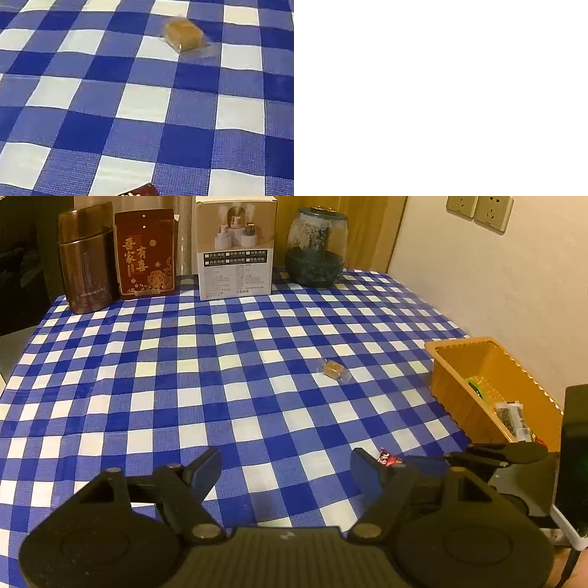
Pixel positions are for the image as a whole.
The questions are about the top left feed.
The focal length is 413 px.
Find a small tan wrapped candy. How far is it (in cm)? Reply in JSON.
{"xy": [182, 35], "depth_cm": 26.5}
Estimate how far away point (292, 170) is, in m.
0.196
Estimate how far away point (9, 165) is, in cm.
21.1
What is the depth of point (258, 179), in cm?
19.4
